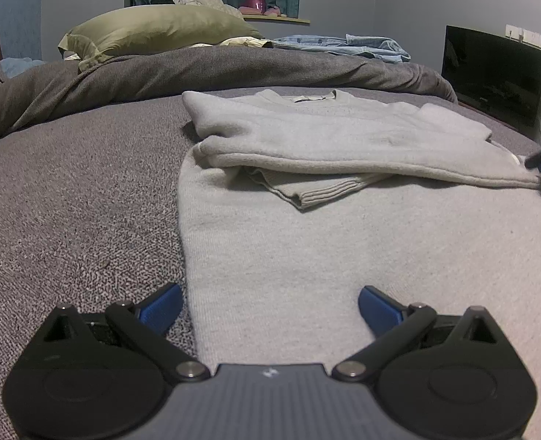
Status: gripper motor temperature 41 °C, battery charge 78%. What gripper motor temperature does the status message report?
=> The reported gripper motor temperature is 41 °C.
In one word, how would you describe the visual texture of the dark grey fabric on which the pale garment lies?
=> Speckled
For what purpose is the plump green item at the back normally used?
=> Resting one's head
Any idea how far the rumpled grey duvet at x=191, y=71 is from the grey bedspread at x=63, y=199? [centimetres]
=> 52.6
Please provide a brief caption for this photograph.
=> Pale garment spread on a bed
